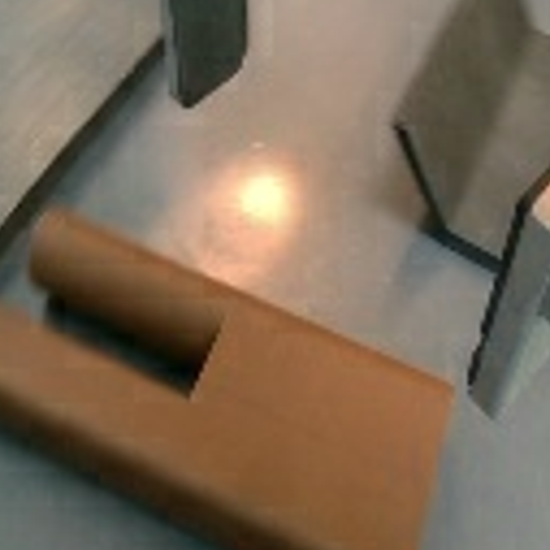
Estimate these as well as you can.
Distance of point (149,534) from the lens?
21.1 cm
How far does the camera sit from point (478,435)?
23.1 cm
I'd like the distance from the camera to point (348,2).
35.8 cm
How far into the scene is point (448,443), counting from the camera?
22.9 cm
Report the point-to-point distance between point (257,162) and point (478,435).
12.8 cm
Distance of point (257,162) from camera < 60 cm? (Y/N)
Y
